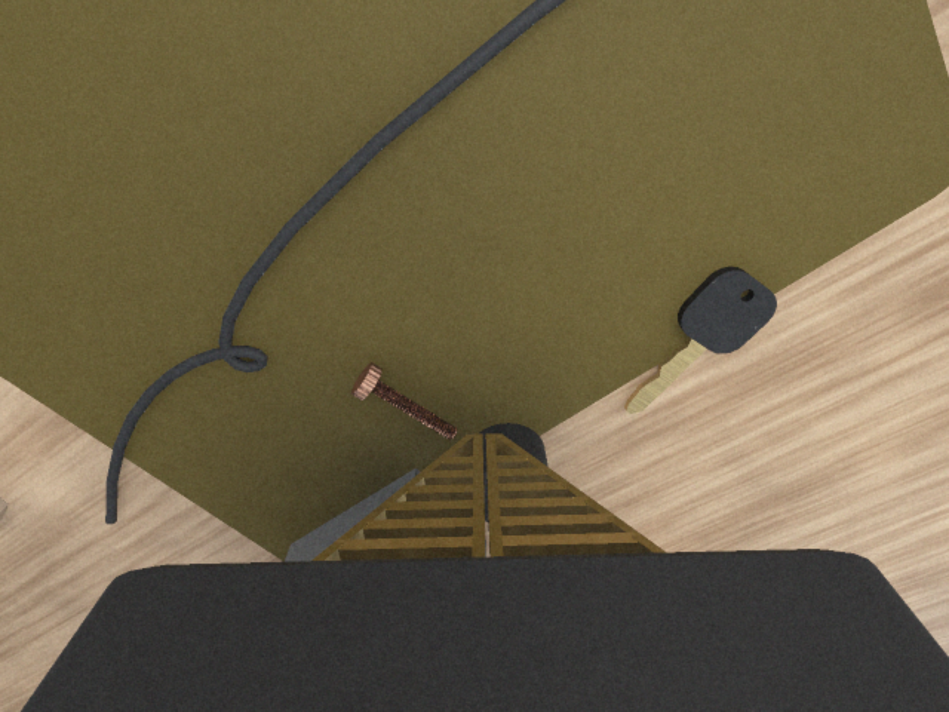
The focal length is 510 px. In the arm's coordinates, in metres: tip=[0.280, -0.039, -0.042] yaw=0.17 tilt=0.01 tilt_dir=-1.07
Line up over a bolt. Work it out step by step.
Bolt: pixel (399, 401)
Going straight down, the gripper lands at: (481, 360)
Gap right in the picture ≈ -0.027 m
Gap up in the picture ≈ -0.010 m
Picture right, in the arm's axes = (cos(yaw), sin(yaw)) = (cos(0.17), sin(0.17)) = (0.986, 0.169)
Picture up, in the arm's axes = (-sin(yaw), cos(yaw)) = (-0.169, 0.986)
Move = gap right * picture right + gap up * picture up = -0.027 * (0.986, 0.169) + (-0.010) * (-0.169, 0.986) = (-0.025, -0.014) m
New position = tip + move = (0.280, -0.039) + (-0.025, -0.014) = (0.255, -0.053) m
Length of the move = sqrt((-0.025)^2 + (-0.014)^2) = 0.029 m
Lined up to begin with (within 0.02 m)? 0.029 >= 0.02, so no
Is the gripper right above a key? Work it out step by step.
Key: pixel (711, 327)
Going straight down, the gripper lands at: (481, 360)
Gap right in the picture ≈ 0.071 m
Gap up in the picture ≈ 0.011 m
Picture right, in the arm's axes = (cos(yaw), sin(yaw)) = (cos(0.17), sin(0.17)) = (0.986, 0.169)
Picture up, in the arm's axes = (-sin(yaw), cos(yaw)) = (-0.169, 0.986)
Move = gap right * picture right + gap up * picture up = 0.071 * (0.986, 0.169) + 0.011 * (-0.169, 0.986) = (0.068, 0.023) m
New position = tip + move = (0.280, -0.039) + (0.068, 0.023) = (0.348, -0.016) m
Length of the move = sqrt(0.068^2 + 0.023^2) = 0.072 m
Lined up (within 0.02 m)? 0.072 >= 0.02, so no
